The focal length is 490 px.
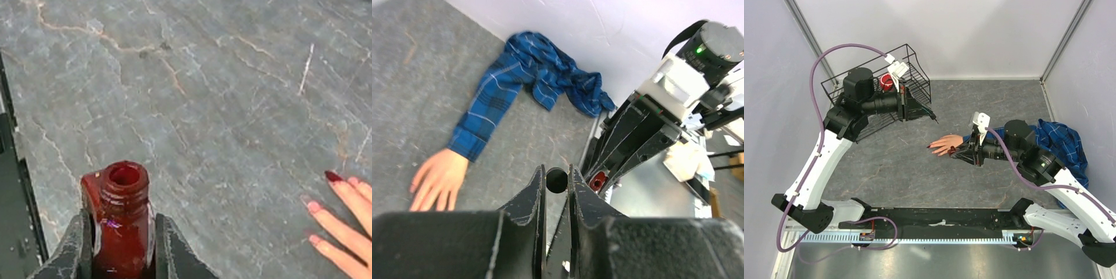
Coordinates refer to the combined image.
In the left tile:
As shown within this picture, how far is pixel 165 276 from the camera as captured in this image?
119 mm

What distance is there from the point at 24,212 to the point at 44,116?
0.369 ft

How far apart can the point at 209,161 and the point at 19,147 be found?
20.3 cm

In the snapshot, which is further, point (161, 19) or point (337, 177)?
point (161, 19)

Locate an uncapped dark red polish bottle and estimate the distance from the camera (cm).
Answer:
(120,263), 11.9 cm

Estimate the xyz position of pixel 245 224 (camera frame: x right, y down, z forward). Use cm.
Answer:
(5.4, 7.9, 46.0)

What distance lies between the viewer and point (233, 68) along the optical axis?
54.3 centimetres

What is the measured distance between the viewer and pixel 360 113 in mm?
507

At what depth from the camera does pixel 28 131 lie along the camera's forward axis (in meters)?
0.52

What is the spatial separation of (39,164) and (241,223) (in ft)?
0.71

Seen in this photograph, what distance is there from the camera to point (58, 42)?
0.58 metres

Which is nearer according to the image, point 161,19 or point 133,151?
point 133,151

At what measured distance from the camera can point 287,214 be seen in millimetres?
462

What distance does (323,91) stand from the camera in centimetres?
52.2

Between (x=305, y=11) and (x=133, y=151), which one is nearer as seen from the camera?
(x=133, y=151)

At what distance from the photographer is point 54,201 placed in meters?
0.48

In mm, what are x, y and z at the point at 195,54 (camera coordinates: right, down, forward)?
(9, -94, 555)
